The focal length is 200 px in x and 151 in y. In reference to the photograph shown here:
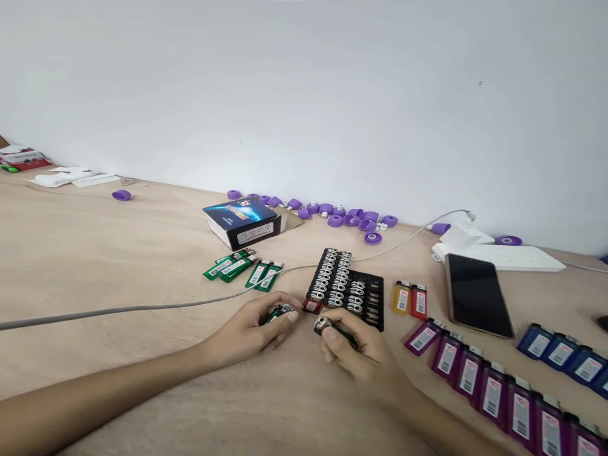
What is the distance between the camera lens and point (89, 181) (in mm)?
618

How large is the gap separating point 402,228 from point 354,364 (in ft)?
1.467

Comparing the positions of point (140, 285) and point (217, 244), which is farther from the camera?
point (217, 244)

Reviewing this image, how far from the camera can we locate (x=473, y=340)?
0.991ft

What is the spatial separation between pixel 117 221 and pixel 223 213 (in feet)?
1.012

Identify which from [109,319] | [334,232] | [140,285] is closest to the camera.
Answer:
[109,319]

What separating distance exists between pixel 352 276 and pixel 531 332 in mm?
275

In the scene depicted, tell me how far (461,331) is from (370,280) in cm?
14.7

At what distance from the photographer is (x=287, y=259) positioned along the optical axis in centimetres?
40.1

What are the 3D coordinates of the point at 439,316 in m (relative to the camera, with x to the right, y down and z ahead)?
(0.211, 0.184, 0.330)

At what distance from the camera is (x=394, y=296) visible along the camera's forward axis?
0.353m

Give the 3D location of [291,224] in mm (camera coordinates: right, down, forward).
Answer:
(-35, -12, 503)

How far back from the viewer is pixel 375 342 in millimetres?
222

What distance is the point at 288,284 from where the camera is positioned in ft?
1.161

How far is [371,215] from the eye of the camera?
53.9 cm

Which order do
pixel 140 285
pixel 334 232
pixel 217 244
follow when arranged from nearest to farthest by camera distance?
pixel 140 285, pixel 217 244, pixel 334 232

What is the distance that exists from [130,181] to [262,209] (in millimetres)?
608

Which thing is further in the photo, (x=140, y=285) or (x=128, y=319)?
(x=140, y=285)

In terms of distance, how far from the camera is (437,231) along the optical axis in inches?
20.73

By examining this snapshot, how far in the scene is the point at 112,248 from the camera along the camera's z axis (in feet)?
1.285

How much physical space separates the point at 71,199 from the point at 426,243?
3.259 feet

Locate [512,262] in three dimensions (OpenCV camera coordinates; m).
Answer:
(0.423, 0.092, 0.438)
